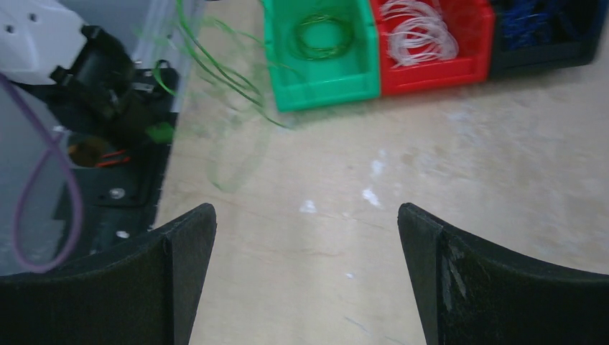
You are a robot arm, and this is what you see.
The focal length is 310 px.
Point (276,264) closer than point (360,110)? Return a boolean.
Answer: true
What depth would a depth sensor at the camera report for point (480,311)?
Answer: 0.079 m
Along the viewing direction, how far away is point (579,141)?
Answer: 0.339 m
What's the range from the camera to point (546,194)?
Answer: 0.323 m
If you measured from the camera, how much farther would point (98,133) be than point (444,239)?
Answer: 0.231 m
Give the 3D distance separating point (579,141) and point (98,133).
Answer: 0.526 m
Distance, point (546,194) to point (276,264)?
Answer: 0.293 m
